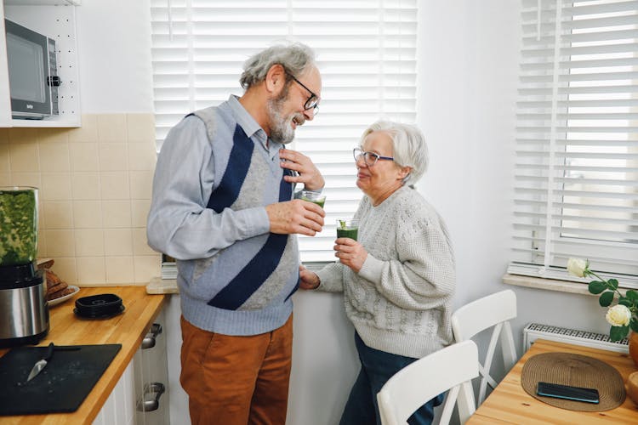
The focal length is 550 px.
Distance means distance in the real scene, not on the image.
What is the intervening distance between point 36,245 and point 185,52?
40.3 inches

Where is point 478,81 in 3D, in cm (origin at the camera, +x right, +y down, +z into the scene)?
(71, -58, 242)

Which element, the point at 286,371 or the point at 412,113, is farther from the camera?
the point at 412,113

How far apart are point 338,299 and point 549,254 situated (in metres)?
0.94

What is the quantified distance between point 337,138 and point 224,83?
542 mm

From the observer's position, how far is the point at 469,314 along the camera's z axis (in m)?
1.97

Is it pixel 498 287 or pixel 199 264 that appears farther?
pixel 498 287

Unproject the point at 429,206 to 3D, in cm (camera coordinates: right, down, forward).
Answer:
(40, -2, 197)

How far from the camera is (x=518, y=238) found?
2.45m

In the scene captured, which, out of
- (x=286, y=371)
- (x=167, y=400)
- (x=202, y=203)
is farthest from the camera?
(x=167, y=400)

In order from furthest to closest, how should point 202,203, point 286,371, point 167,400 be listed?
point 167,400
point 286,371
point 202,203

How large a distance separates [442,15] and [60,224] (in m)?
1.85

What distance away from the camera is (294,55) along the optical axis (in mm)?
1750

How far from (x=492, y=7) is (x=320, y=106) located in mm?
858

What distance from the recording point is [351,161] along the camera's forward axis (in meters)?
2.43

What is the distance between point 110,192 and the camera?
2.28 meters

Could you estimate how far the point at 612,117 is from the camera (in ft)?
7.29

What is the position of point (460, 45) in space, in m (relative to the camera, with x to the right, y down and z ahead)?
(0.62, -0.73, 2.38)

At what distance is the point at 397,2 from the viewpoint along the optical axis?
92.8 inches

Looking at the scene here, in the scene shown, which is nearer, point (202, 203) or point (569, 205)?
point (202, 203)

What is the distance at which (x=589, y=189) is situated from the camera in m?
2.36

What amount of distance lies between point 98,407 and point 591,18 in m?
2.28

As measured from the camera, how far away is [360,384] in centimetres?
215
